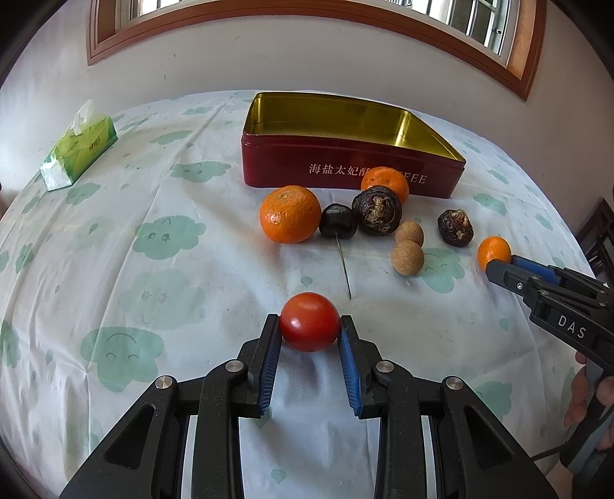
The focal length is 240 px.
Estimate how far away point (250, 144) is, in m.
0.171
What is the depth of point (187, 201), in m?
0.184
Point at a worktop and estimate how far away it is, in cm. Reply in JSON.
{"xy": [153, 268], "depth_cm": 14.2}
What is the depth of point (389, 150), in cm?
18.4
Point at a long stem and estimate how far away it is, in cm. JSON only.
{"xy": [344, 266], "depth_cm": 16.0}
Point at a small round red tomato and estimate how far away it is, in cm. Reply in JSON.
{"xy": [309, 321], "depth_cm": 10.3}
